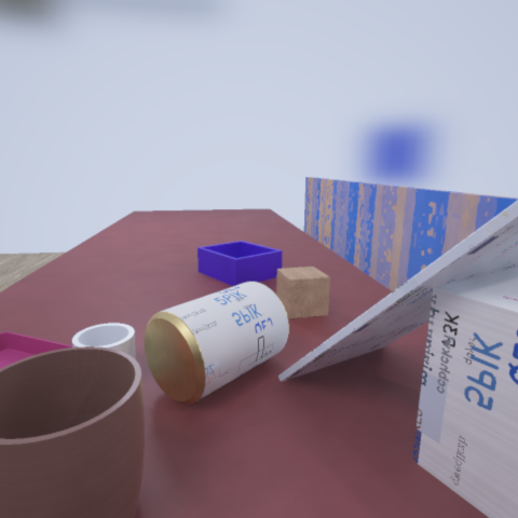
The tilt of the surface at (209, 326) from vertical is 49°.
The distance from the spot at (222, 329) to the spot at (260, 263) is 31.8 cm.
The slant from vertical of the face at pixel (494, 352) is 0°.
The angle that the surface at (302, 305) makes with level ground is 90°.
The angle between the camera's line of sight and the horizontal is 14°.
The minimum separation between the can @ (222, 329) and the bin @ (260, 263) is 18.4 cm.
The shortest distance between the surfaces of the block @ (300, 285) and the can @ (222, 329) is 8.7 cm.
